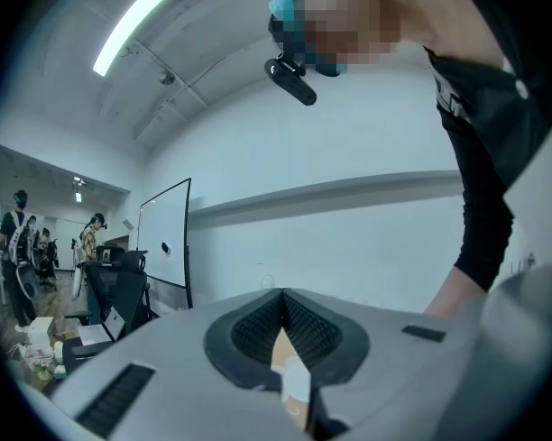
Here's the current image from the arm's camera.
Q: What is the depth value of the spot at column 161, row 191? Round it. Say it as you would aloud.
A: one hundred forty-nine centimetres
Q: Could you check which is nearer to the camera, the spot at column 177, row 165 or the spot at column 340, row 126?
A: the spot at column 340, row 126
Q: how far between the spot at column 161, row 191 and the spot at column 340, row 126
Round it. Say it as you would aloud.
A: two hundred thirteen centimetres
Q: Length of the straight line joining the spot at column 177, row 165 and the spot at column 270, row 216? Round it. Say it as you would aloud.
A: one hundred forty-two centimetres
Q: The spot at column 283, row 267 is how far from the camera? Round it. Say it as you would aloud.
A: ninety-six centimetres
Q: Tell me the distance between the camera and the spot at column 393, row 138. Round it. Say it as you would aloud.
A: sixty-six centimetres
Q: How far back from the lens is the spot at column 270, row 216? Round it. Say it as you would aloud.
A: one hundred four centimetres
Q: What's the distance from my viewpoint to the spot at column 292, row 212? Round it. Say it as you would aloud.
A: ninety-eight centimetres
